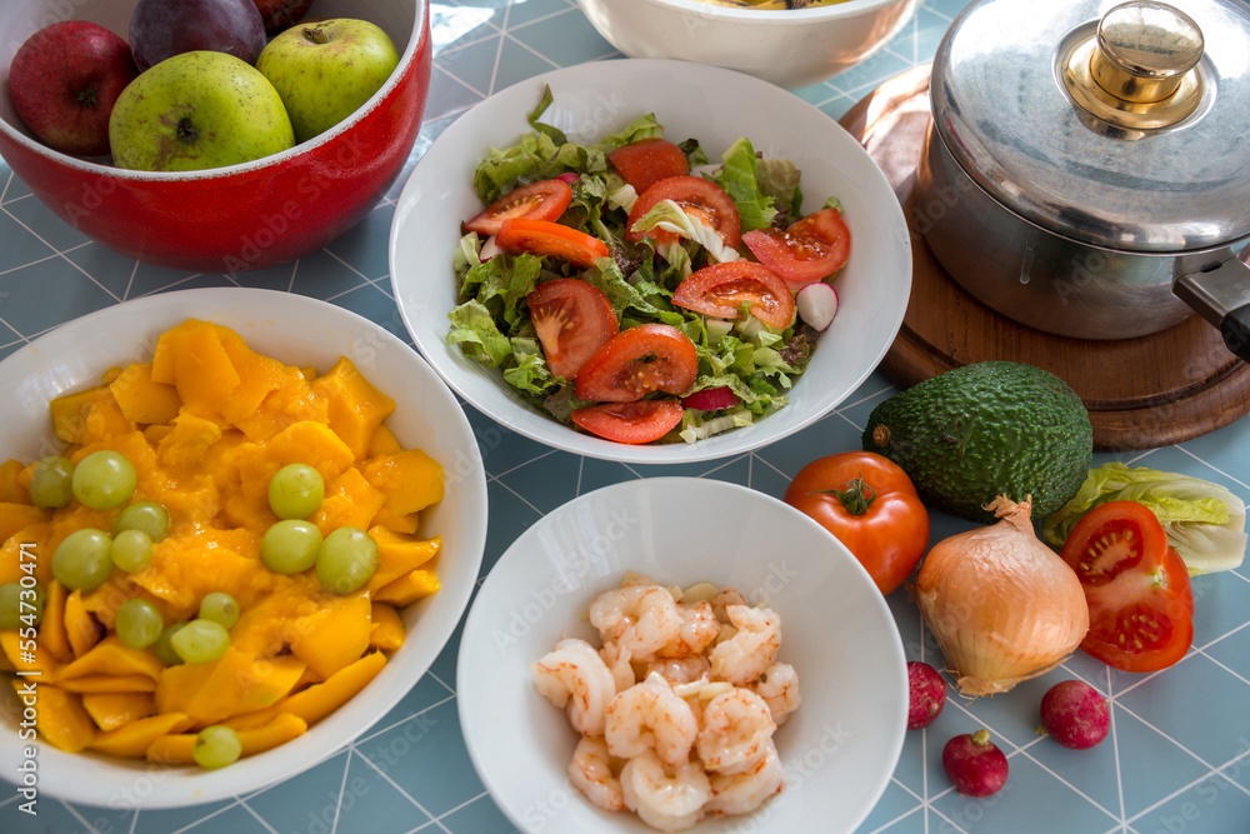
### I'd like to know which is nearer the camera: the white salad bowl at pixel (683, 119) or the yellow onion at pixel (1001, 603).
yellow onion

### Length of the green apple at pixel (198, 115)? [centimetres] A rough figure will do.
8

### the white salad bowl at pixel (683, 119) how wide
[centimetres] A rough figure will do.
26

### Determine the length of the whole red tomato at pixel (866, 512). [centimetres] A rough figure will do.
7

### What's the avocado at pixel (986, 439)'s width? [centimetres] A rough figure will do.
8

